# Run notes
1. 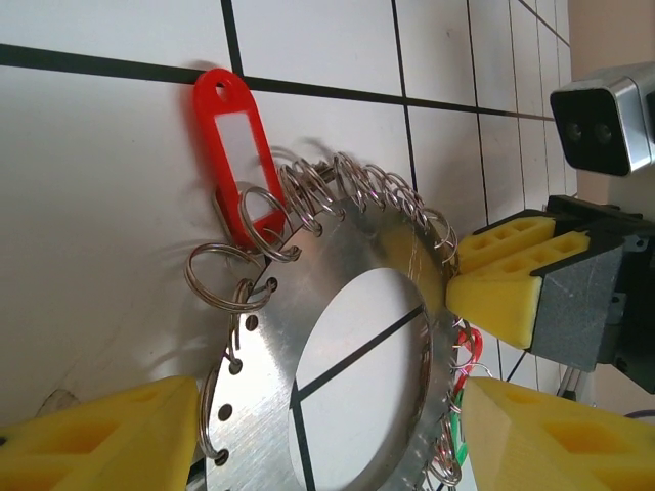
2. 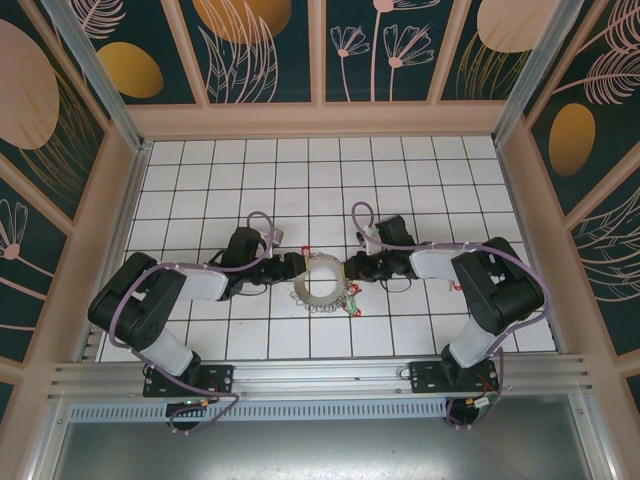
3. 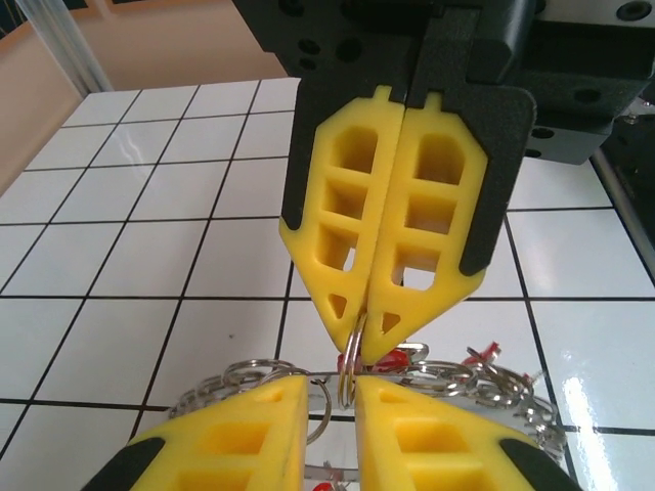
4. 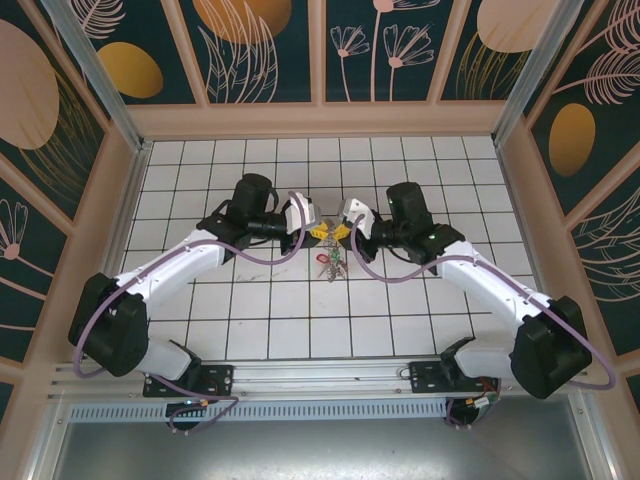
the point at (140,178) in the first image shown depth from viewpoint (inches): 4
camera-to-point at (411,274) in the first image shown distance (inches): 7
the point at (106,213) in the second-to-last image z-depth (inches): 18
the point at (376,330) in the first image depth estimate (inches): 7
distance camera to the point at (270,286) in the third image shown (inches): 14
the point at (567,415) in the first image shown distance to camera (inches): 3
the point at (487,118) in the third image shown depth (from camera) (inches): 3
